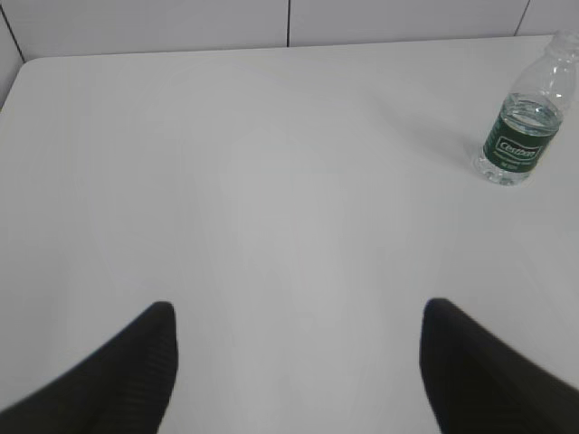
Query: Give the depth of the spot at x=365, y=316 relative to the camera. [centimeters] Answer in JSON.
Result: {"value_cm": 40}
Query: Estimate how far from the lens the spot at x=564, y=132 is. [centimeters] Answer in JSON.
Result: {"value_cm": 59}
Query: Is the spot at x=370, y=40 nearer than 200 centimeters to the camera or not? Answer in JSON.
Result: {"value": true}
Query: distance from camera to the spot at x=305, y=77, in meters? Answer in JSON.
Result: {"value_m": 0.66}
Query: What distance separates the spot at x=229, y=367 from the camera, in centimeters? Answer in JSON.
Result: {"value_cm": 36}
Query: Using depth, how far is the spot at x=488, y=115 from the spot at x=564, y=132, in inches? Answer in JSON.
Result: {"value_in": 4}
